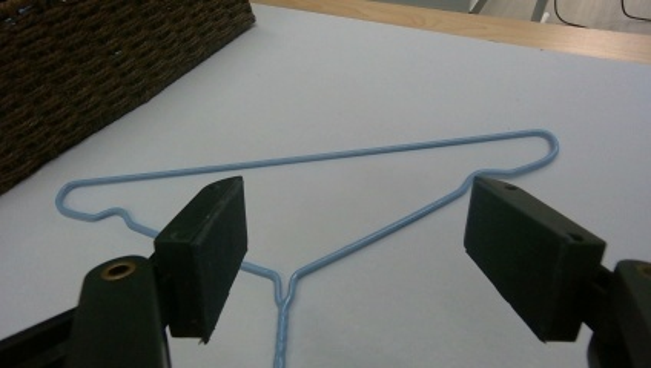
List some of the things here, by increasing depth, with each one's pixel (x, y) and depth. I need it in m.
blue wire hanger: [283, 301], 0.194 m
brown wicker basket: [69, 69], 0.294 m

